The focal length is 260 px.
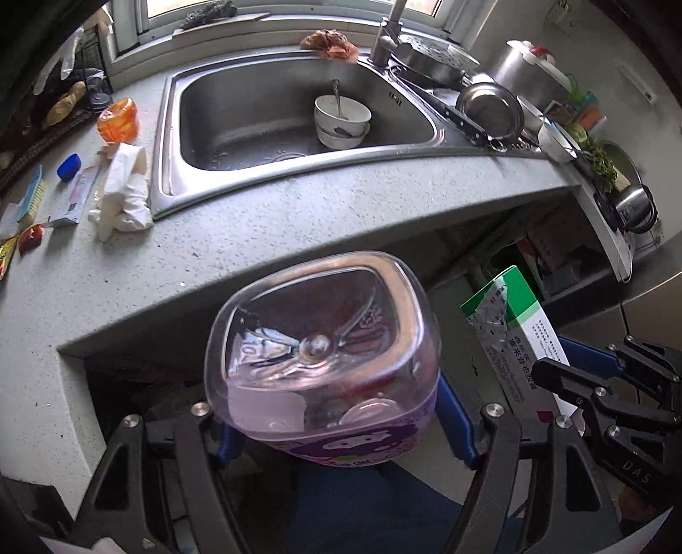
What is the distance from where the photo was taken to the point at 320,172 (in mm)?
254

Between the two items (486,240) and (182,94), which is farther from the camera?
(486,240)

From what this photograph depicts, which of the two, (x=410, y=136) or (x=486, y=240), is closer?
(x=410, y=136)

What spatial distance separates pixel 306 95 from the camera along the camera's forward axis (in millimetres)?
484

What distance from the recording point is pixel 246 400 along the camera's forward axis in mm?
63

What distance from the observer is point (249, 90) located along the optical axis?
41.0 cm

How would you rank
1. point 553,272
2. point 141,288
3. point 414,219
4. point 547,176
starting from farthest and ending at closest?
point 553,272 → point 547,176 → point 414,219 → point 141,288

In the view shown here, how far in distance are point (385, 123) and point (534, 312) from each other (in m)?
0.49

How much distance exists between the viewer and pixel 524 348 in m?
0.12

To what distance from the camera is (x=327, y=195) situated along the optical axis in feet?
0.80

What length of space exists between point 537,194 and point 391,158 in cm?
31.5

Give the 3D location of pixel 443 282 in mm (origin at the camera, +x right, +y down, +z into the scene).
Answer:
(441, -19, 1125)

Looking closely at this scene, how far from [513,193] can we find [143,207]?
18.99 inches

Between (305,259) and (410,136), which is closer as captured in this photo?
(305,259)

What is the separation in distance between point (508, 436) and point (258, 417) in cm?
7.1

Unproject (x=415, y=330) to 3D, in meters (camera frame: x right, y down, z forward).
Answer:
(0.018, 0.012, 0.067)

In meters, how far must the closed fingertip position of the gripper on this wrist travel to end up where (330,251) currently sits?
0.13

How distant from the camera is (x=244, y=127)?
1.601 feet

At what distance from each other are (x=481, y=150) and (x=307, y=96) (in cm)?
40.8

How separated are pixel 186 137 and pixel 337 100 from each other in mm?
343

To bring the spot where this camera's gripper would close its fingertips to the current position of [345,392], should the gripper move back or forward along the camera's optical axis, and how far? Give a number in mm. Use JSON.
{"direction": "back", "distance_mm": 70}

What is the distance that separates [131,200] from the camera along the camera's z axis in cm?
17.1

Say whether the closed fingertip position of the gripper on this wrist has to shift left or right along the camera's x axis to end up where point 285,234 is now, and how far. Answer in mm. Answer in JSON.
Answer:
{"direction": "left", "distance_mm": 52}

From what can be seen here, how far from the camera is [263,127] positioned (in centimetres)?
50.9

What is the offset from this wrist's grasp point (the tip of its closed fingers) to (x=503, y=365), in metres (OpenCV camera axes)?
(0.103, 0.017, 0.011)

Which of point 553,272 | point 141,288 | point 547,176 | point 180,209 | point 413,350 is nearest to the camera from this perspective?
point 413,350

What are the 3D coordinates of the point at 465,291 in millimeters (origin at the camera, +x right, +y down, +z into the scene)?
(574, 25, 1158)
